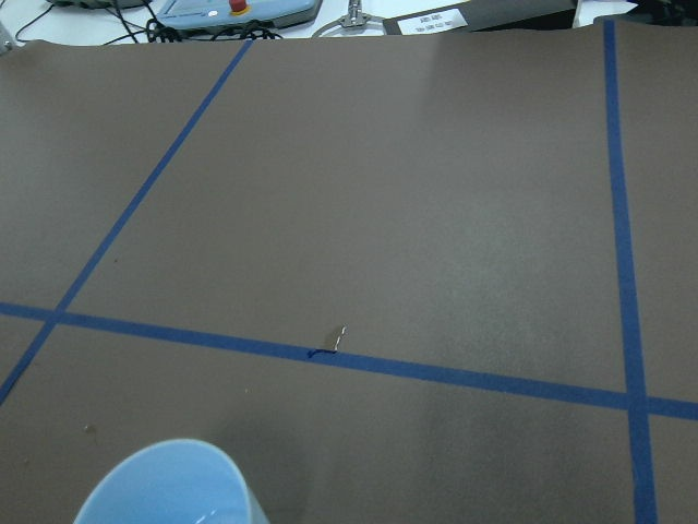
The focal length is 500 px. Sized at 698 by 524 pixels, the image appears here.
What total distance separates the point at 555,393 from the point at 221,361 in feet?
0.68

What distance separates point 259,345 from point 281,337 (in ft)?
0.05

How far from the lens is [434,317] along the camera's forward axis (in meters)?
0.33

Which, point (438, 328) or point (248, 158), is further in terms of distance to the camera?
point (248, 158)

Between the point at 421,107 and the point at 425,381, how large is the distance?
0.27 metres

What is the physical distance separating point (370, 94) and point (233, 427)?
339mm

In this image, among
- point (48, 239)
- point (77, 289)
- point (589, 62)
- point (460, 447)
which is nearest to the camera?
point (460, 447)

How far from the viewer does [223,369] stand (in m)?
0.33

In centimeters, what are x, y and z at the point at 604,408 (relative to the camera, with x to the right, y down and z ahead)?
(13.9, 8.1, 27.3)

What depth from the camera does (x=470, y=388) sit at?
0.962 feet

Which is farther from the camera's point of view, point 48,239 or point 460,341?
point 48,239

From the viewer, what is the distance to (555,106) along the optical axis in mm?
438

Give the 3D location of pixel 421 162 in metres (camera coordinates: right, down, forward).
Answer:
(0.061, -0.082, 0.422)

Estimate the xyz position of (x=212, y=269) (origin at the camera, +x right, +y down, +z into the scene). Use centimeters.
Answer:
(-10.5, 0.7, 38.5)

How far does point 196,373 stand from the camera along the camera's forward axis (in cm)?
33.0

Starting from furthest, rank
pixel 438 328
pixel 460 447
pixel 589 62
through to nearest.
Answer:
pixel 589 62
pixel 438 328
pixel 460 447

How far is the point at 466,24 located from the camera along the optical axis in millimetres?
613

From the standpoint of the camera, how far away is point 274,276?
370mm

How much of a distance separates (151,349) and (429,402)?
193 mm

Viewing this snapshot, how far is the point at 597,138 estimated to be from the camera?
15.94 inches

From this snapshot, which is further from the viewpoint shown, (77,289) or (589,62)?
(589,62)

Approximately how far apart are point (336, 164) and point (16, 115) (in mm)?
422

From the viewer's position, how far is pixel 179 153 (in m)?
0.49
